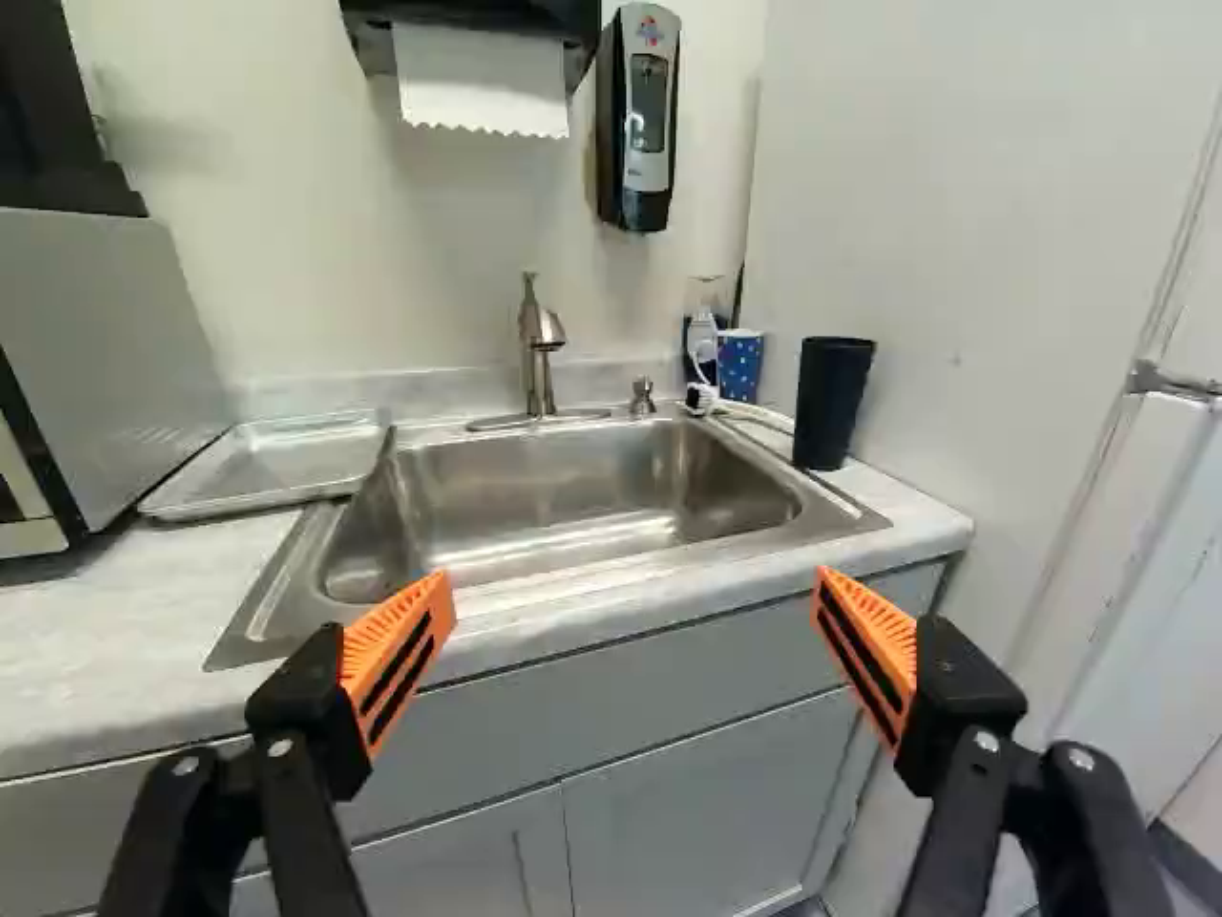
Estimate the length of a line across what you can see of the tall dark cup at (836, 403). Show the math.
True size: about 7.9 cm
Edges: (797, 400), (860, 406)
Size in the image = sqrt((860 - 797)^2 + (406 - 400)^2) = 63 px
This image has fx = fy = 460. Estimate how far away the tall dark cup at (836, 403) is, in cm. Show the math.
Distance from the camera = focal length * true size / size in the image = 460 * 7.9 / 63 = 57.7 cm
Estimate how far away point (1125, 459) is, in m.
0.376
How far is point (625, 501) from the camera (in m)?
0.875
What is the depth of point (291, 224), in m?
0.693
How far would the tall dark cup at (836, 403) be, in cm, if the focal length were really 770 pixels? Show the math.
Distance from the camera = focal length * true size / size in the image = 770 * 7.9 / 63 = 96.6 cm
